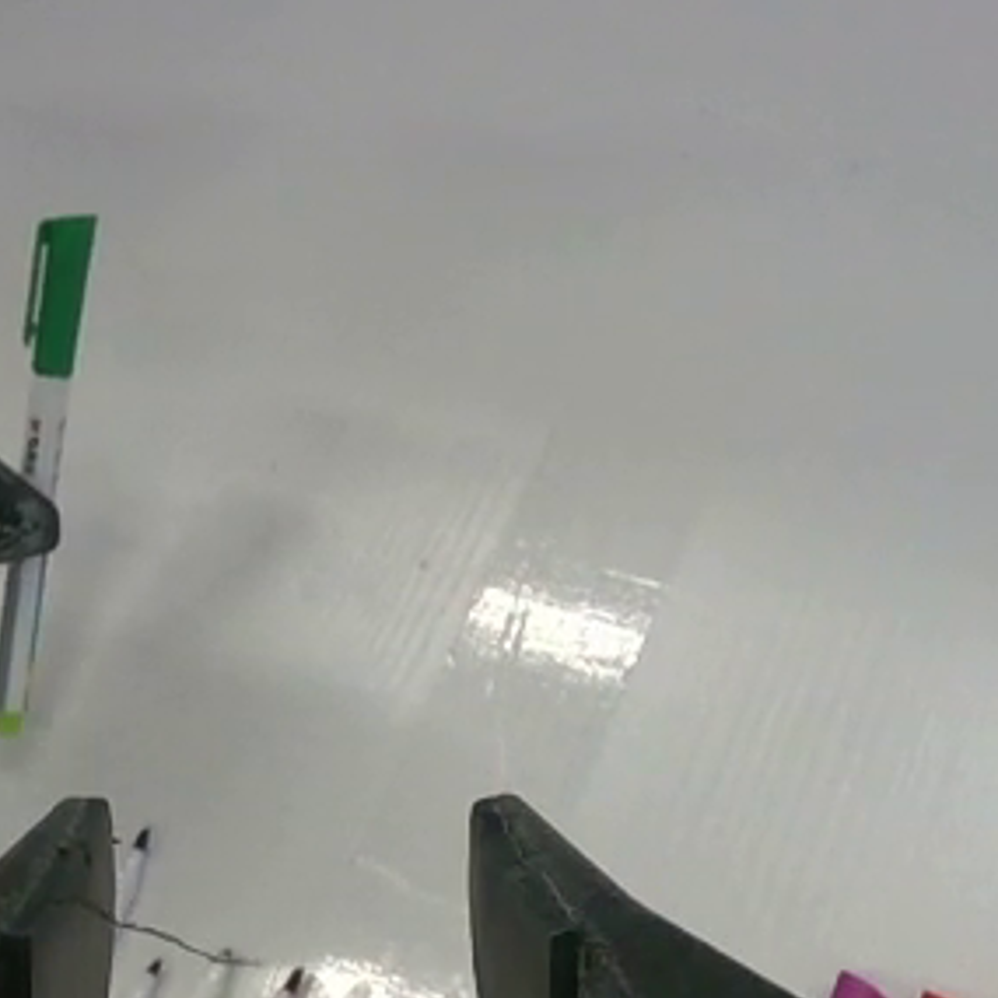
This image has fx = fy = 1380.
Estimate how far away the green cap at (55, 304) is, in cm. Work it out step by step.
Actual size ≈ 3.8 cm
Opposite edges: (45, 372), (68, 220)
Size in pixels = sqrt((68 - 45)^2 + (372 - 220)^2) = 154 px
Depth = focal length * actual size / size in pixels = 1380 * 3.8 / 154 = 34.1 cm
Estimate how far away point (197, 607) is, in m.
0.40
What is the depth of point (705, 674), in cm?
33.7
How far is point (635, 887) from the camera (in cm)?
32.4
